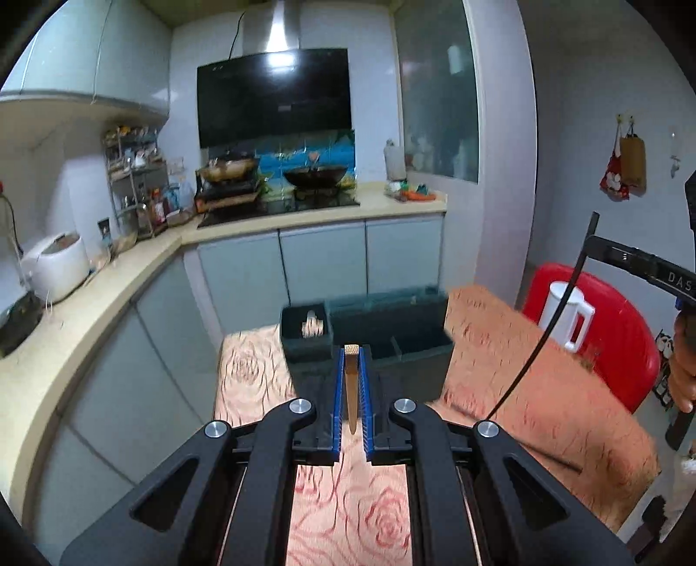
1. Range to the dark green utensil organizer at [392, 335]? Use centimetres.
34.1 cm
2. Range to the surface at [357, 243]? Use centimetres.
115.0 cm
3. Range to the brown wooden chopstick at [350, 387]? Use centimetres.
12.7 cm
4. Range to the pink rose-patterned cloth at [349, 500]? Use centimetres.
24.5 cm
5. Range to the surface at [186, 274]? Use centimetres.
103.1 cm
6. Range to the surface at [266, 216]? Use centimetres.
107.3 cm
